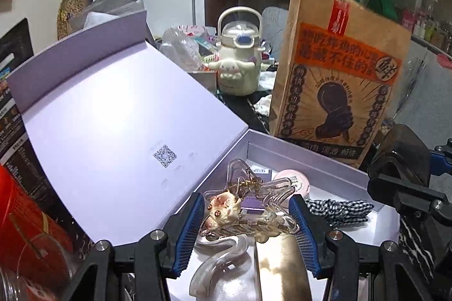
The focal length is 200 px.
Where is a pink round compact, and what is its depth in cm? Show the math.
Position in the image: (299, 180)
Opposite edges: (280, 171), (309, 191)
Span in the image = sqrt((309 - 280)^2 + (191 - 171)^2) = 35 px
Physical span ≈ 4.5 cm
Distance = focal length * physical span / span in the image = 200 * 4.5 / 35 = 25.7 cm
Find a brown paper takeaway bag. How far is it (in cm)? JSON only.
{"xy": [343, 54], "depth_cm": 17.4}
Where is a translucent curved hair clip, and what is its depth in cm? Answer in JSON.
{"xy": [226, 219], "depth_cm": 9.2}
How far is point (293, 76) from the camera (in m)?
0.199
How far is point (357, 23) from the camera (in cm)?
14.7
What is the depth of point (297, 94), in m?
0.214
